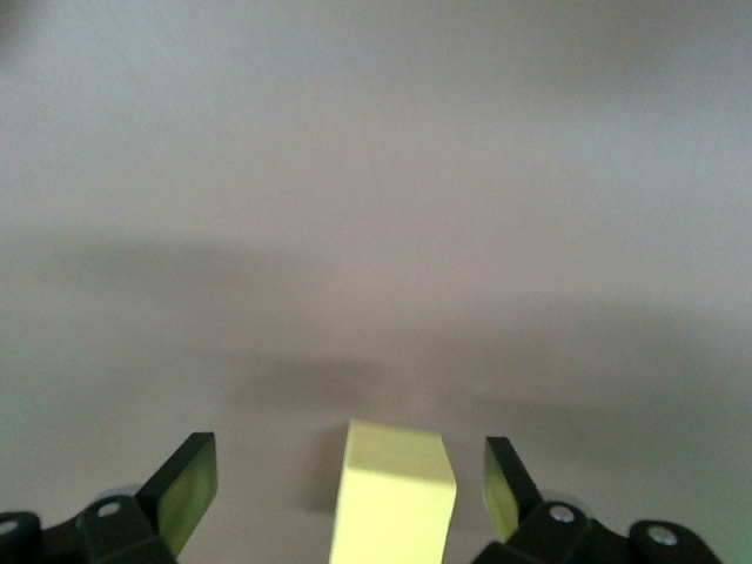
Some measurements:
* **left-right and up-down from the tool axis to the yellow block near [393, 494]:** 0.7 inches to the right / 2.2 inches down.
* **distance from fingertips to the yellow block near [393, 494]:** 3.7 inches.
